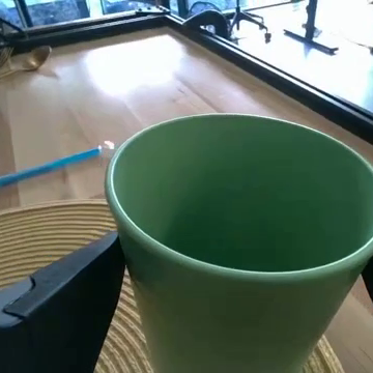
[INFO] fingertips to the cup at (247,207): 3 centimetres
